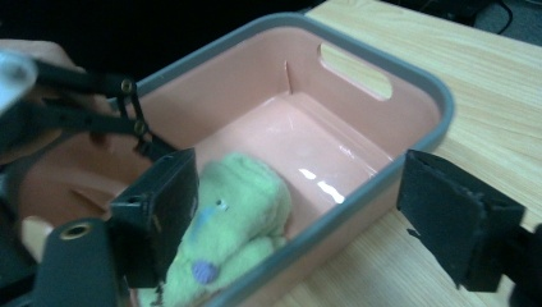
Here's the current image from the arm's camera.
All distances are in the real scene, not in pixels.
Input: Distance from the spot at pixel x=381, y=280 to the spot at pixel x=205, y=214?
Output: Around 0.127 m
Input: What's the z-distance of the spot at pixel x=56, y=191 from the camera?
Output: Around 0.224 m
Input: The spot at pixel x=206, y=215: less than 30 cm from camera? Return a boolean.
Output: True
